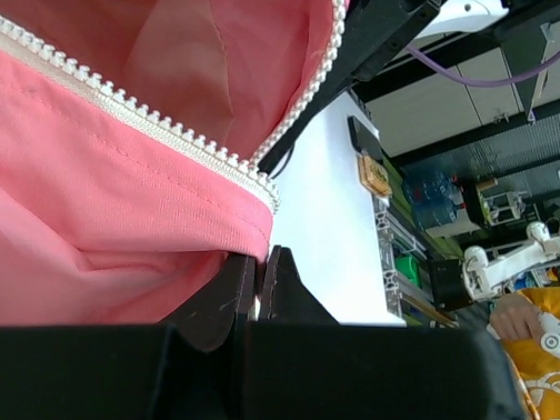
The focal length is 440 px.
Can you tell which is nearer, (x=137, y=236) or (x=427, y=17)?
(x=137, y=236)

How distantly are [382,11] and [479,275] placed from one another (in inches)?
35.81

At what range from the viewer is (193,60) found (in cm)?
15.8

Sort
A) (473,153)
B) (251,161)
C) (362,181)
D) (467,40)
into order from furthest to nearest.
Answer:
(473,153)
(467,40)
(362,181)
(251,161)

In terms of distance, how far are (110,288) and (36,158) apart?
0.05 meters

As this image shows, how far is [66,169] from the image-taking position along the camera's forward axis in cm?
13.0

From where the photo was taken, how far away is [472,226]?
4.54 meters

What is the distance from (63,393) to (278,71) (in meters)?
0.13

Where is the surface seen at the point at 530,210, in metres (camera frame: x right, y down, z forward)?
(2.645, 0.005, 4.559)

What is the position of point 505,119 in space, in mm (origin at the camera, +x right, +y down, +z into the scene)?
(2035, -820, 3901)

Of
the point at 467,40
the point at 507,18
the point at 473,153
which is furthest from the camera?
the point at 473,153

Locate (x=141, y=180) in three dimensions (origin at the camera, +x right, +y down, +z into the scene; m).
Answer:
(-0.041, -0.009, 0.128)

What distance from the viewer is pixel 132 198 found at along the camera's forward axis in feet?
0.42

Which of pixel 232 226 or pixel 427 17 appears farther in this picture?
pixel 427 17

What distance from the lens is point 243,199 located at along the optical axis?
130 mm

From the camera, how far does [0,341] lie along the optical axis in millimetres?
33

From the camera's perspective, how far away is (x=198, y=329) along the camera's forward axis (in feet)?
0.26

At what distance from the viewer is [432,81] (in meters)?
3.69

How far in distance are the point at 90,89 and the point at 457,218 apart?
477.6 centimetres

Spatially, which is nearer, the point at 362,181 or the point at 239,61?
the point at 239,61

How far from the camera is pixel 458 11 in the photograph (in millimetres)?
418

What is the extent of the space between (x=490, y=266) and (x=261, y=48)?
0.92m

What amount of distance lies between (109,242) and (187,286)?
0.094ft
